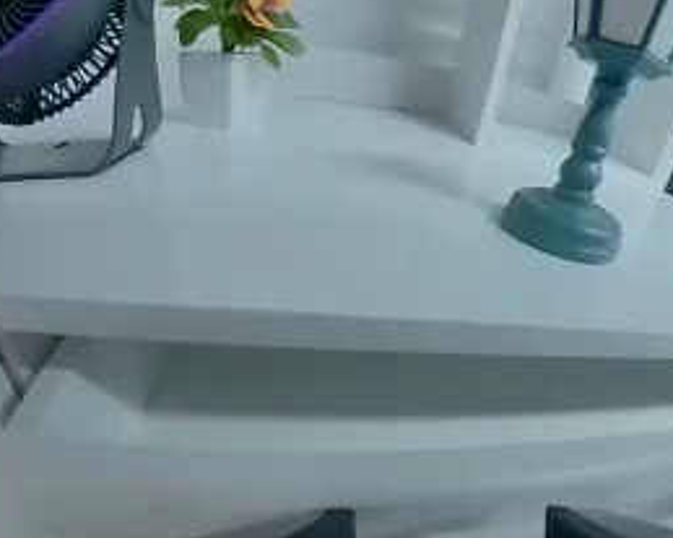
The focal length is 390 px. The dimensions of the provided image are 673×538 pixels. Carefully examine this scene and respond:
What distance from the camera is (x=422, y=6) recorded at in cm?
62.3

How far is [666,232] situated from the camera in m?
0.26

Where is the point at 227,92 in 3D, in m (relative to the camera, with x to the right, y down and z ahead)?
(-0.098, -0.152, 0.340)

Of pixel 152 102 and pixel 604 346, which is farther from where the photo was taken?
pixel 152 102

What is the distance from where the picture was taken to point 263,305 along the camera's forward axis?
13.2 cm

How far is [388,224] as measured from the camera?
0.648 ft

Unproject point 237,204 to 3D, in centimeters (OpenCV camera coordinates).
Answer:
(-5.1, -3.3, 20.8)

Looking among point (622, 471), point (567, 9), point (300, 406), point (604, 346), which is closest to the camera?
point (622, 471)

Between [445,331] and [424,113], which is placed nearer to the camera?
[445,331]

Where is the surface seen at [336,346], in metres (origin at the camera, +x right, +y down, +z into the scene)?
(0.000, 0.026, 0.132)

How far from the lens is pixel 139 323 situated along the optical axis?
0.429 ft

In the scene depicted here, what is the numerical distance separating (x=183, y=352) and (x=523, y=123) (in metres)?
0.62

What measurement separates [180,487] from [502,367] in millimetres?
259

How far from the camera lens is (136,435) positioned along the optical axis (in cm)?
22.5

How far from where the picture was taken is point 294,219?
0.637ft

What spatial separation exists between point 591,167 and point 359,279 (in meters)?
0.14

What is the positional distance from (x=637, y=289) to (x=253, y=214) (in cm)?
19.7

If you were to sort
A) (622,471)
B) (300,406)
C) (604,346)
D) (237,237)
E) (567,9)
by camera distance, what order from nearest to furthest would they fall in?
(622,471) → (604,346) → (237,237) → (300,406) → (567,9)

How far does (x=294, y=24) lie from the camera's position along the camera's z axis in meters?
0.35

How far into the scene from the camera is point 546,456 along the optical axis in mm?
95

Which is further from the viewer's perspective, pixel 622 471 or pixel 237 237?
pixel 237 237

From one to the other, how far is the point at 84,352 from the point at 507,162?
37.9 centimetres

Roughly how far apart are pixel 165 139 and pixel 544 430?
1.202 feet
